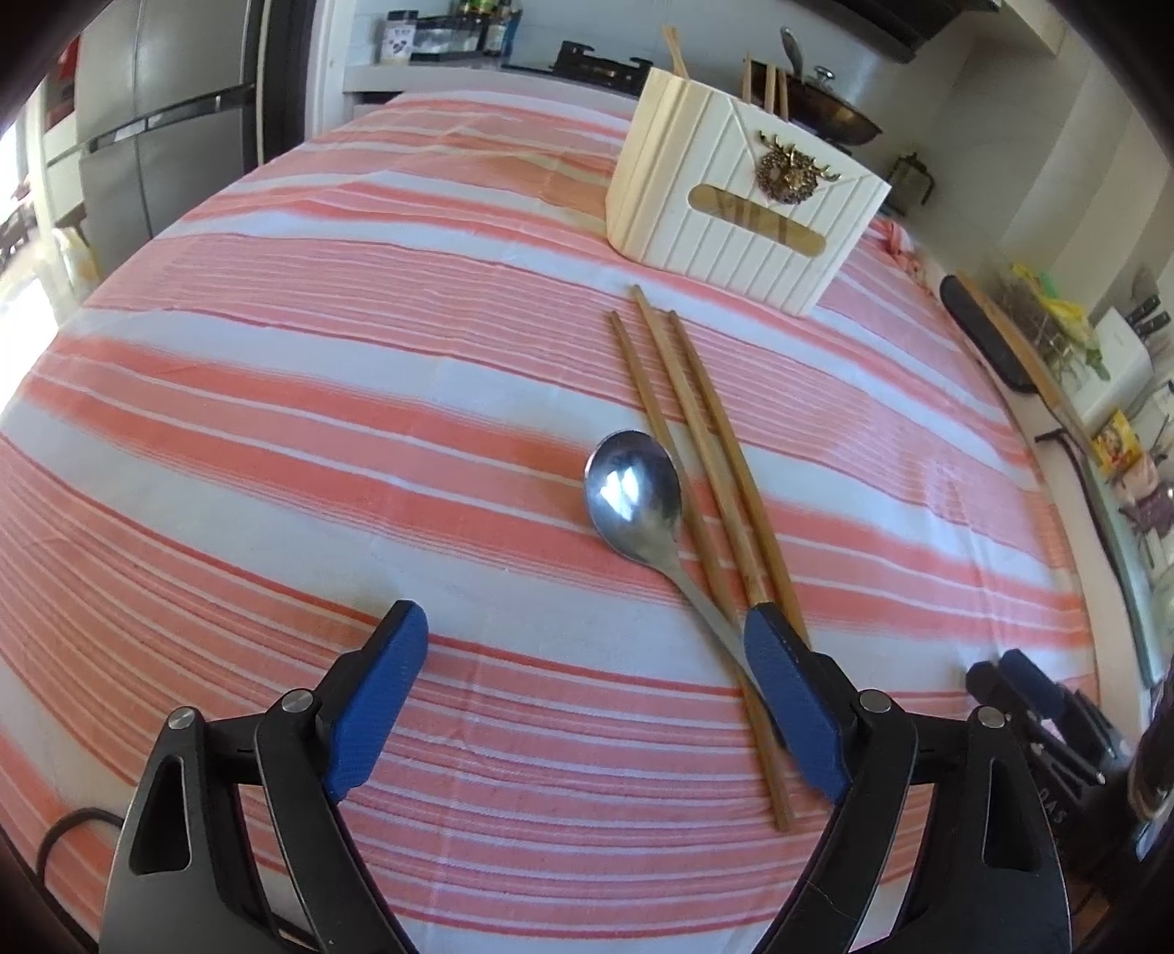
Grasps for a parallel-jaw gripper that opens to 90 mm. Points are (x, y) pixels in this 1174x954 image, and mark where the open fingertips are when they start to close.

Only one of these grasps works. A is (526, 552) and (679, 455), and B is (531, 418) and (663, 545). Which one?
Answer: A

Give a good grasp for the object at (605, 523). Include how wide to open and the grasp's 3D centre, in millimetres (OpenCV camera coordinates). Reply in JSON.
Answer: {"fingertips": [[553, 556], [670, 462]], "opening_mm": 59, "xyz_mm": [11, 6, 147]}

